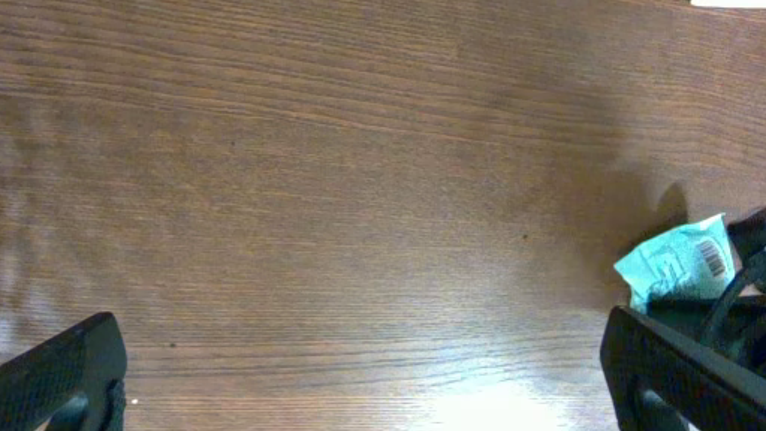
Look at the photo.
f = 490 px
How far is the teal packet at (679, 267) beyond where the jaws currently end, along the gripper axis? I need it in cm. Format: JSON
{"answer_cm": 19.7}

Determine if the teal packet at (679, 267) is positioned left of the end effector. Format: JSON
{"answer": false}

